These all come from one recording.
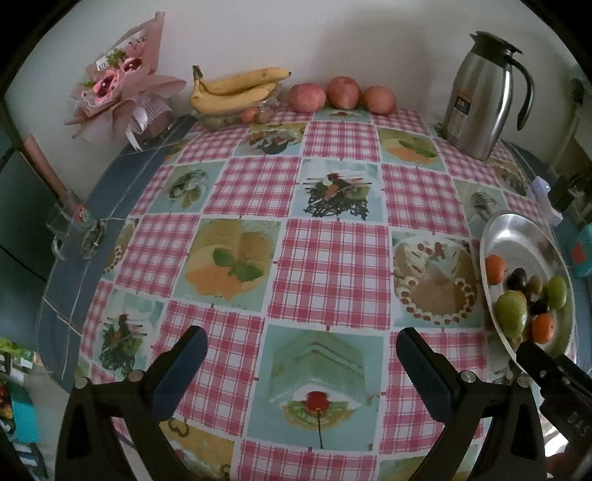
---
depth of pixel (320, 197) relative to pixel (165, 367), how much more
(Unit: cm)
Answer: 21.9 cm
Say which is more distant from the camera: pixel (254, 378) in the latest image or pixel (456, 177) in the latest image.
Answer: pixel (456, 177) in the latest image
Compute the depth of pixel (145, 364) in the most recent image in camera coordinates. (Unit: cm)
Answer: 19.5 cm
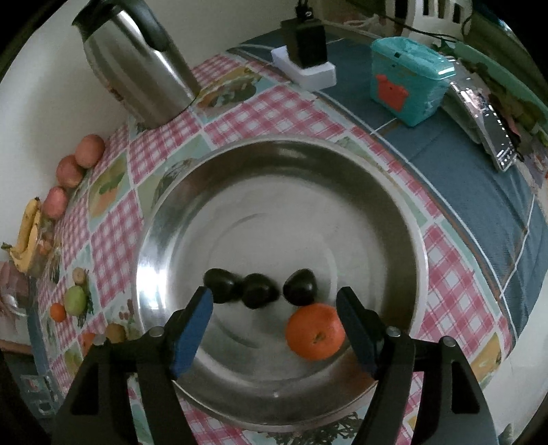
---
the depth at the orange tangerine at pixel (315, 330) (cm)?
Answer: 11.5 cm
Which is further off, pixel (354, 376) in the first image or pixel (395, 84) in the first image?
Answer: pixel (395, 84) in the first image
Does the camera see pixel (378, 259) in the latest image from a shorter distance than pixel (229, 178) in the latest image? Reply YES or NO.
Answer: YES
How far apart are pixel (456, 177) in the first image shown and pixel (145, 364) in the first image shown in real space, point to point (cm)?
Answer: 51.2 cm
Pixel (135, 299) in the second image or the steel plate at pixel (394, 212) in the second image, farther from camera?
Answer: pixel (135, 299) in the second image
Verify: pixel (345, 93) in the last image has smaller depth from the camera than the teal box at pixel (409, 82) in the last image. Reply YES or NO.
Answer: NO
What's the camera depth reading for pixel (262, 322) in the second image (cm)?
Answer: 15.4 cm
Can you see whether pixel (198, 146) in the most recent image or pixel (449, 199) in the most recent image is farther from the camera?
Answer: pixel (198, 146) in the most recent image
